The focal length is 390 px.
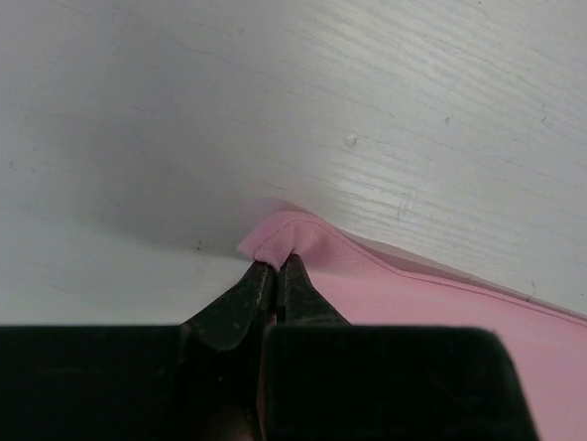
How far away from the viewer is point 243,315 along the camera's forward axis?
0.286 feet

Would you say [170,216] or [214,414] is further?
[170,216]

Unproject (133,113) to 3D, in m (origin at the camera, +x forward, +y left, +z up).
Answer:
(0.122, 0.050, 0.033)

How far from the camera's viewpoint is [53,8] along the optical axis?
10.6cm

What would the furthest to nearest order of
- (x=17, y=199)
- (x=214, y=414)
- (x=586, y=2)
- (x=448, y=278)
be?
1. (x=448, y=278)
2. (x=17, y=199)
3. (x=586, y=2)
4. (x=214, y=414)

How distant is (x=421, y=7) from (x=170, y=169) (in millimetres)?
92

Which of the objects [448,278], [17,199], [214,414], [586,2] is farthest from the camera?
[448,278]

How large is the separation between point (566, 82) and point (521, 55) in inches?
0.75

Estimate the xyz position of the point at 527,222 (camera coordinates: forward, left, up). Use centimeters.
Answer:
(14.7, -8.9, -0.1)

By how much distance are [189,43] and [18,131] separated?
0.063m

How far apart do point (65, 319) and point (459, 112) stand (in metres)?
0.173

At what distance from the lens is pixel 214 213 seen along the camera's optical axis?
0.461 feet

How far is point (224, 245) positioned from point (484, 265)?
0.341 feet

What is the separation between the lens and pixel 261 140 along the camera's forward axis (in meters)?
0.127

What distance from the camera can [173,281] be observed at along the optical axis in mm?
155

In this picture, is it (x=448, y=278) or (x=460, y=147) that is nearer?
(x=460, y=147)

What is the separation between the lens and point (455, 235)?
0.149m

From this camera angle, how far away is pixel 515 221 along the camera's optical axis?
5.76 inches

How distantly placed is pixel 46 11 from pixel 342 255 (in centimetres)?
12.0

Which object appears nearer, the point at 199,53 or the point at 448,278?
the point at 199,53

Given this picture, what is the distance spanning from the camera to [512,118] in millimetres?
126

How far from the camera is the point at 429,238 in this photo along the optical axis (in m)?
0.149

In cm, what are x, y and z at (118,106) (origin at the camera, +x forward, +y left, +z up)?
(12.0, 5.4, 3.5)
